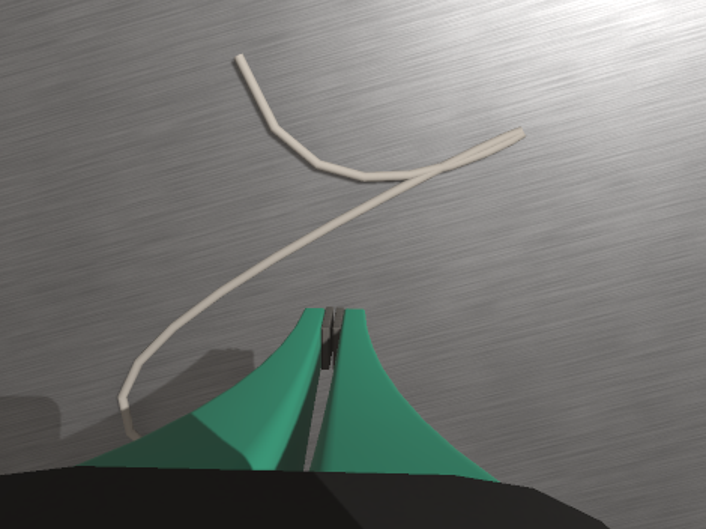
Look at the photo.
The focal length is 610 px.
Would you say the spot at pixel (x=604, y=505) lies more than 10 centimeters from where the camera is? Write 1 for yes and 0 for no. -> 1
Please tell me the depth of the spot at pixel (x=442, y=391) as seen from the camera. Measure in cm. -> 25.1 centimeters
Between the spot at pixel (x=272, y=29) and the spot at pixel (x=224, y=102), what's the distance (cm)? -> 3.2 centimeters
Please compute the straight-line distance between the spot at pixel (x=442, y=391) and the spot at pixel (x=553, y=302). Measure in cm. -> 5.8 centimeters
What's the distance from my viewpoint to the spot at pixel (x=383, y=21) (cm)? -> 21.5 centimeters
